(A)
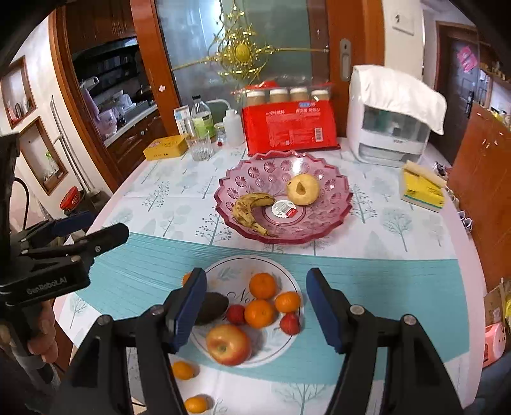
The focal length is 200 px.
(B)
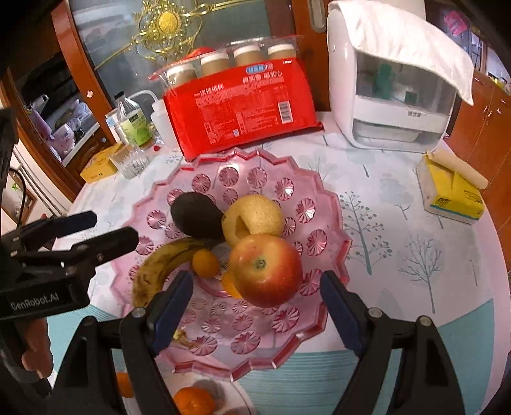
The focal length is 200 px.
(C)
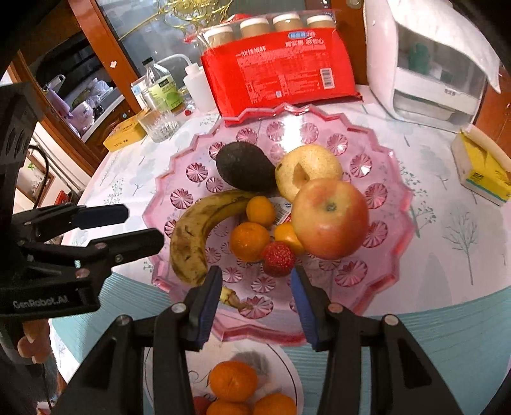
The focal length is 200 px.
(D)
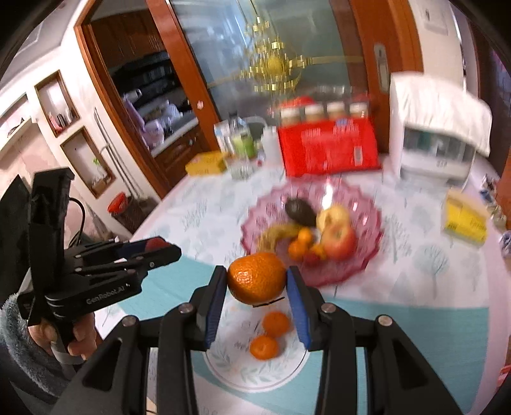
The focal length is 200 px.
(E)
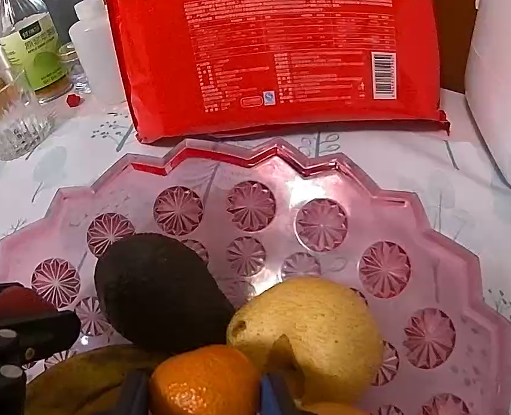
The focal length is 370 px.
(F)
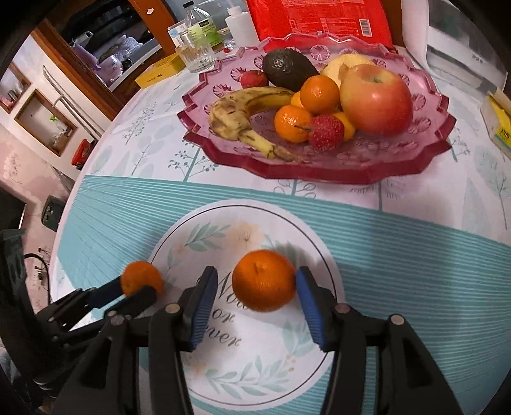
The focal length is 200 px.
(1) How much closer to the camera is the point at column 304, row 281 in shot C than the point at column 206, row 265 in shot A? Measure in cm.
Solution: 26.6
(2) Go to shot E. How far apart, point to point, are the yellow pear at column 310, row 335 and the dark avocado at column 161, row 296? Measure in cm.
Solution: 7.1
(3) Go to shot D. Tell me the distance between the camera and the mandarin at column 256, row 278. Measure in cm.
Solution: 10.9
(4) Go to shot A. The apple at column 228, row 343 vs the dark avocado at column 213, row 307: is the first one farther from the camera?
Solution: Nope
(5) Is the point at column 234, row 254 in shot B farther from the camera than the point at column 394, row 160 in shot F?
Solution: Yep
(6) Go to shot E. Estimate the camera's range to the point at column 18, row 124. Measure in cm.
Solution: 33.3
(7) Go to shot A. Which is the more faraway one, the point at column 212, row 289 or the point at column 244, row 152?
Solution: point at column 244, row 152
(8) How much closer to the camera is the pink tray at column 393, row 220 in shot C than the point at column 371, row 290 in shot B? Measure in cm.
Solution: 5.5
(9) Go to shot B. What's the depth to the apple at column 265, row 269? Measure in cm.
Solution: 15.5
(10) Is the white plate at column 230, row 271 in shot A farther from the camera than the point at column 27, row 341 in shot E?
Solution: Yep
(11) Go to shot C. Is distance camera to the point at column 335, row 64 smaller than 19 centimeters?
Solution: Nope
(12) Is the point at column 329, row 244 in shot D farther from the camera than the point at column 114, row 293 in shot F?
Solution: Yep
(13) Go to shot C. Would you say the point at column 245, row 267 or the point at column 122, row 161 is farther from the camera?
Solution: point at column 122, row 161
